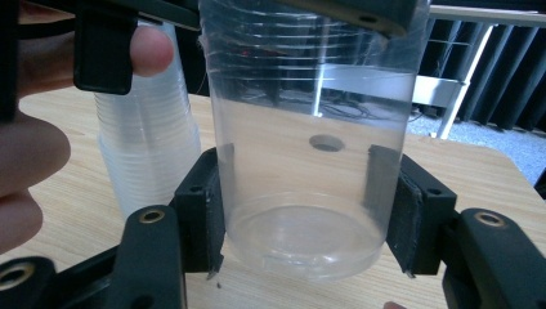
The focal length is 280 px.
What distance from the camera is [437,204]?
7.4 centimetres

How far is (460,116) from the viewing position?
6.473 feet

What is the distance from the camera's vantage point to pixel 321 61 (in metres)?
0.062

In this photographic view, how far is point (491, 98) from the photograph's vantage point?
1.829 metres

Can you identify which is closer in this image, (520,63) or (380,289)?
(380,289)

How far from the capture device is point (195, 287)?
20.4cm

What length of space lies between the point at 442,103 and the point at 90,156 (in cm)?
169.7

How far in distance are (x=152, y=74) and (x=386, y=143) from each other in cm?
8.7

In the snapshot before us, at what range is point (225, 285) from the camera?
20.7 centimetres

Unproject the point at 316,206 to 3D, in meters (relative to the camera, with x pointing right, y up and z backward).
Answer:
(0.012, -0.014, -0.076)

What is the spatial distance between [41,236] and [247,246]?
24.4cm

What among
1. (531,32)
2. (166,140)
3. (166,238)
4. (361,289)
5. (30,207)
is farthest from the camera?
(531,32)

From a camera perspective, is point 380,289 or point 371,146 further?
point 380,289

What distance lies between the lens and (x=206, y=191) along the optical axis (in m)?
0.076

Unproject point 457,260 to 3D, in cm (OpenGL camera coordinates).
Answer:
(4.6, -2.7, -6.9)

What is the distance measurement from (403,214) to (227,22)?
0.071 meters

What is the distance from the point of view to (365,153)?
7.2 cm

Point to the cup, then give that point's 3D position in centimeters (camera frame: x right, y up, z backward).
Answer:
(309, 129), at (0.9, 0.6, -6.9)
